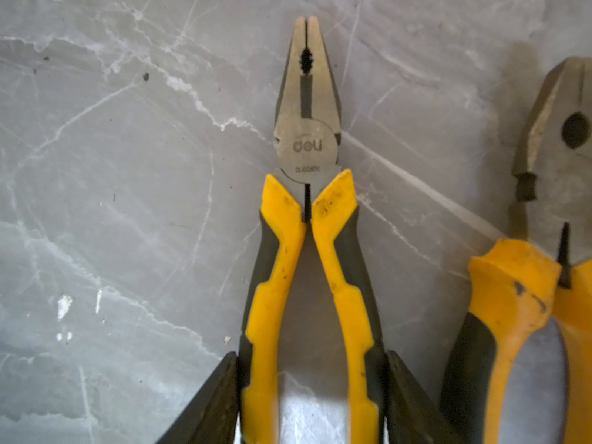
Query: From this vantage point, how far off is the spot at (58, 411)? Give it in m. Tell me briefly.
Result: 0.112 m.
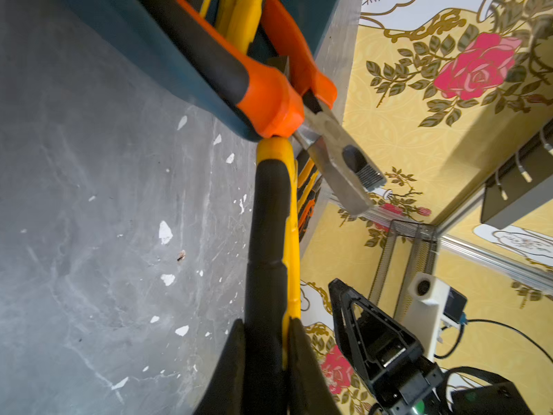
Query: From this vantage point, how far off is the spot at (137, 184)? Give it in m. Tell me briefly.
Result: 0.142 m.
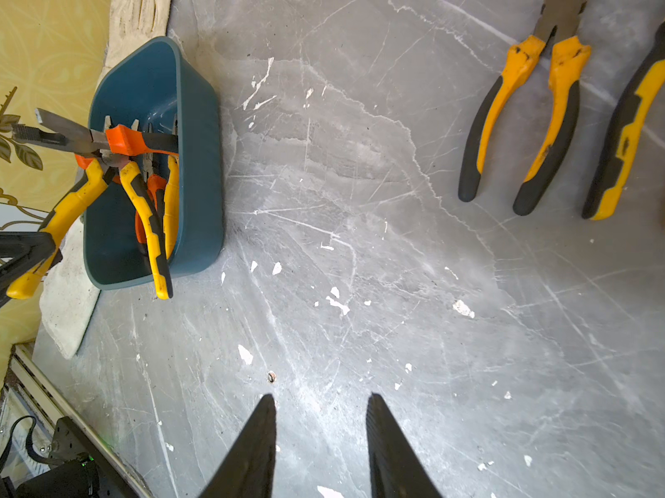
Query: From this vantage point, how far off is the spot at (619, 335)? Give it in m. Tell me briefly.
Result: 0.180 m.
